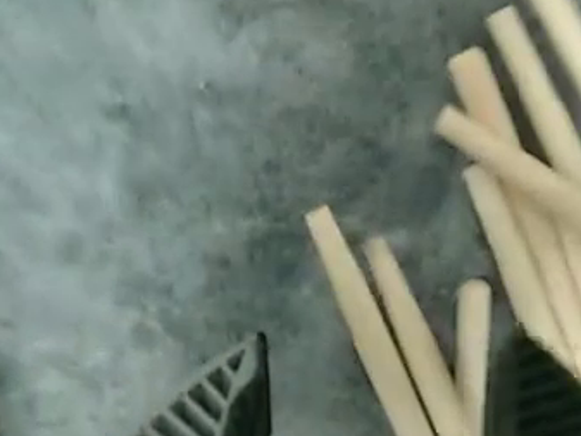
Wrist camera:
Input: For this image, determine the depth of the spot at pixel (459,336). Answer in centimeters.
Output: Approx. 13.3 cm
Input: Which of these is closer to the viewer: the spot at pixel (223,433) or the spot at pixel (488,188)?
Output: The spot at pixel (223,433)
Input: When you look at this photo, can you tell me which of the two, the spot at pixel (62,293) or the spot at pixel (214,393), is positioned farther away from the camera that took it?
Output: The spot at pixel (62,293)
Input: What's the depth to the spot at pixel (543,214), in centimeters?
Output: Approx. 13.1 cm
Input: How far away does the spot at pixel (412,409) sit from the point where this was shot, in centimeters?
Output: Approx. 13.2 cm
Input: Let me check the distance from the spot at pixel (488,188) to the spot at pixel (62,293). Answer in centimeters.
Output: Approx. 7.3 cm
